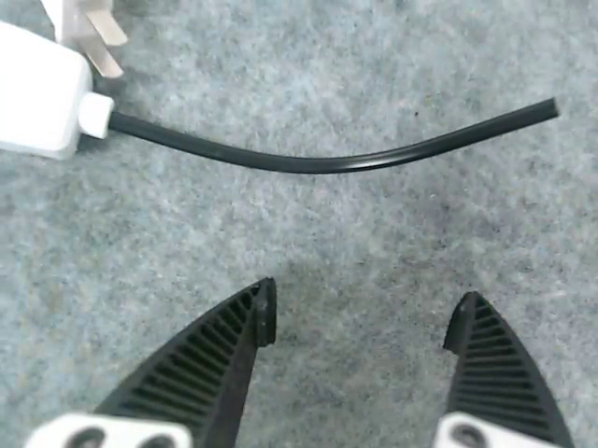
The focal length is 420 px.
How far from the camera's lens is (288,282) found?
0.136m

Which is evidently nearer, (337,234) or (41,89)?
(41,89)

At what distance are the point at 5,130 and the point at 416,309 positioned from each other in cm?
13.3

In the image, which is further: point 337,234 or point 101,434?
point 337,234

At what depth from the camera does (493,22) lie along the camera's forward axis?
0.511 feet

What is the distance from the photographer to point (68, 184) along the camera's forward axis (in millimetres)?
125

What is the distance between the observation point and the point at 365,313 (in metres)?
0.141

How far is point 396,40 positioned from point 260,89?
52mm

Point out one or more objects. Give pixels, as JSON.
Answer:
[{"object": "curving black cord", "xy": [318, 162]}]

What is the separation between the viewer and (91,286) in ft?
0.409

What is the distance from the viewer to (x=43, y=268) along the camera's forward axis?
0.401 feet

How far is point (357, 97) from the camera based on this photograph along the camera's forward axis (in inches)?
5.67

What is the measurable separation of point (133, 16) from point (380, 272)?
11.3 cm

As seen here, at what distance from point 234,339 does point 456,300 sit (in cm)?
8.4

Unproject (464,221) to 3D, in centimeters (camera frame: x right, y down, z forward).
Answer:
(5.5, -0.1, 14.9)

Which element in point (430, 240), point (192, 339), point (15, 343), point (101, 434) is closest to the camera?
point (101, 434)

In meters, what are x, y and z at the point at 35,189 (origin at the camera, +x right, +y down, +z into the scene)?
(-0.079, -0.010, 0.123)

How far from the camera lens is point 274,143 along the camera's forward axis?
0.452ft
